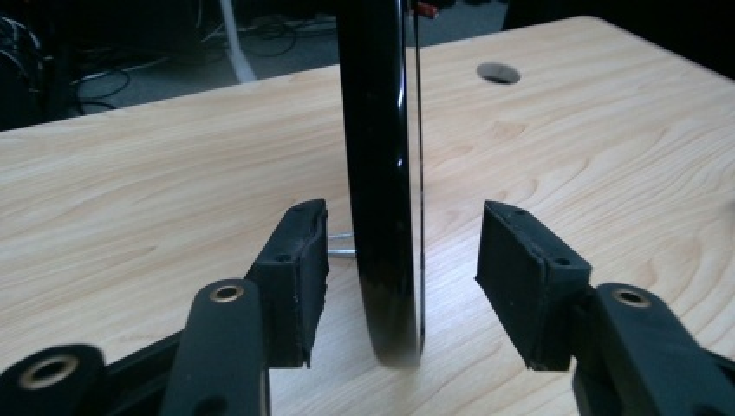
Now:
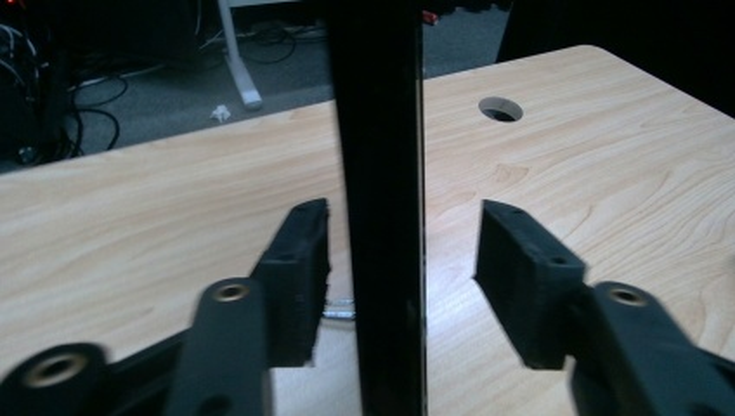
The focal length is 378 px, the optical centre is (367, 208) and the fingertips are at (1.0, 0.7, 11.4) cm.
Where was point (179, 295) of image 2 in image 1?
[181, 234]
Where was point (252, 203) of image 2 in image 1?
[252, 155]
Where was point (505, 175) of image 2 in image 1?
[502, 131]
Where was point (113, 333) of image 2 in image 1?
[117, 267]
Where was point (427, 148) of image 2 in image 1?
[424, 108]
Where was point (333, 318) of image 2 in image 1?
[335, 255]
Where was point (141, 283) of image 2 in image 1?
[144, 224]
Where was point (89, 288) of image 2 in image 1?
[93, 228]
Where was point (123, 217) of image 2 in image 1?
[126, 167]
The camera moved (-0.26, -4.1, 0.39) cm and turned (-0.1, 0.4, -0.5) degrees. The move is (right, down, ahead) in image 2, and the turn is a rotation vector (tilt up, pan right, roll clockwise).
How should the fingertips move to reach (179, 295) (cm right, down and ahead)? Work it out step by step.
In image 1: (181, 234)
Lens distortion: small
Corrected for the turn = (181, 234) rotated by (0.1, -0.4, 0.5) degrees = (178, 232)
Shift in y = 232 − 295 = -63 px
Pixels from centre = 232 − 208 = 24 px
Depth = (focal length × move down − pixels from centre × move ahead) ÷ shift = (378 × (-4.1) − 24 × 0.39) ÷ (-63) = (-1549.8 − 9.36) ÷ (-63) = -1559.16 ÷ (-63) = 24.7 cm
Right of the camera ≈ -12.4 cm
Down from the camera ≈ 5.8 cm
Offset = (right, down, depth) − fingertips = (-12.4, 5.8, 24.7) − (1.0, 0.7, 11.4) = (-13.4, 5.1, 13.3) cm
Between the fingers? no
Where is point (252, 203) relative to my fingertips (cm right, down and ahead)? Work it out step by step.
In image 1: (252, 155)
Lens distortion: small
Corrected for the turn = (252, 155) rotated by (0.1, -0.4, 0.5) degrees = (250, 153)
Shift in y = 153 − 203 = -50 px
Pixels from centre = 153 − 208 = -55 px
Depth = (focal length × move down − pixels from centre × move ahead) ÷ shift = (378 × (-4.1) − (-55) × 0.39) ÷ (-50) = (-1549.8 − (-21.45)) ÷ (-50) = -1528.35 ÷ (-50) = 30.6 cm
Right of the camera = (x − centre x) × depth ÷ focal length = (252 − 367) × 30.6 ÷ 378 = -9.3 cm
Down from the camera = (y − centre y) × depth ÷ focal length = (203 − 208) × 30.6 ÷ 378 = -0.4 cm
Offset = (right, down, depth) − fingertips = (-9.3, -0.4, 30.6) − (1.0, 0.7, 11.4) = (-10.3, -1.1, 19.2) cm
Between the fingers? no
